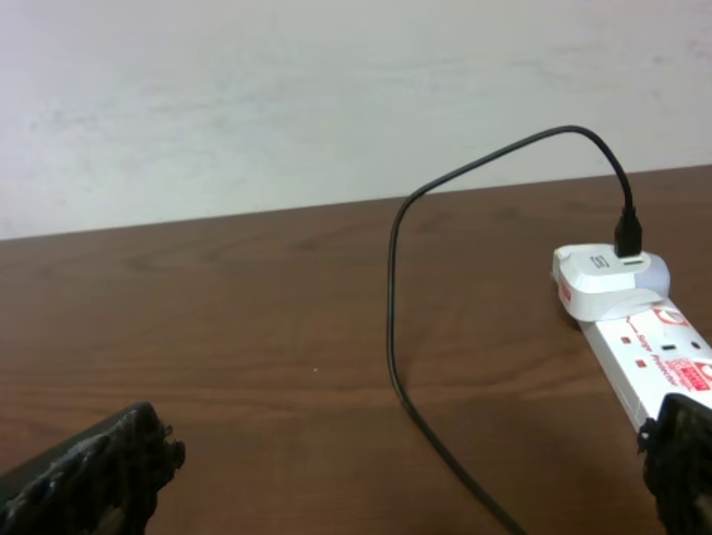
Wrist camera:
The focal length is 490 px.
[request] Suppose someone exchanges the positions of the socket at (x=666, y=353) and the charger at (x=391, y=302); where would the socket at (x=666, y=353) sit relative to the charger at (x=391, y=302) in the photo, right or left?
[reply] left
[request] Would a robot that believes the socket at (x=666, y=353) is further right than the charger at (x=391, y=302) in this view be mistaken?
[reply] no
